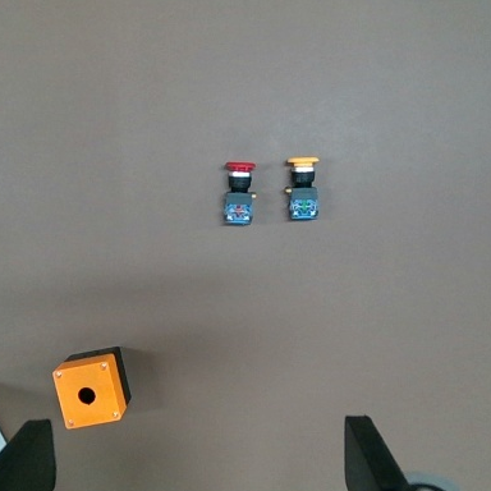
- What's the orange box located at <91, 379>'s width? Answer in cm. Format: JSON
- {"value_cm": 8.6}
